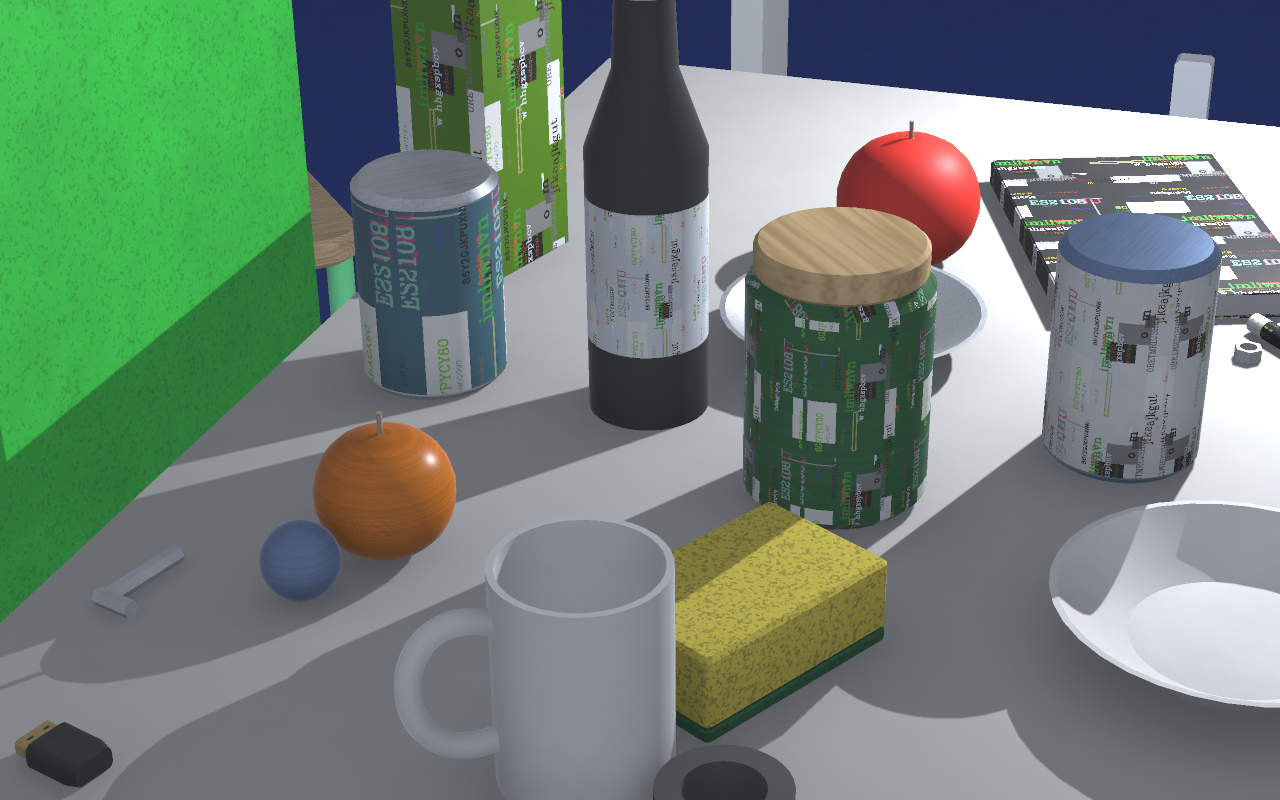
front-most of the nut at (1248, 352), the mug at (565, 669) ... mug
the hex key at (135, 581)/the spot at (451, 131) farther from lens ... spot at (451, 131)
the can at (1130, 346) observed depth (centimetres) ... 98.5
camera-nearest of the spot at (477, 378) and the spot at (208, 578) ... spot at (208, 578)
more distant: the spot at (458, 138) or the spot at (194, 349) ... spot at (194, 349)
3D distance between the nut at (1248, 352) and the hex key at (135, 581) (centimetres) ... 57.3
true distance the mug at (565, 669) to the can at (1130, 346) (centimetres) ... 34.9
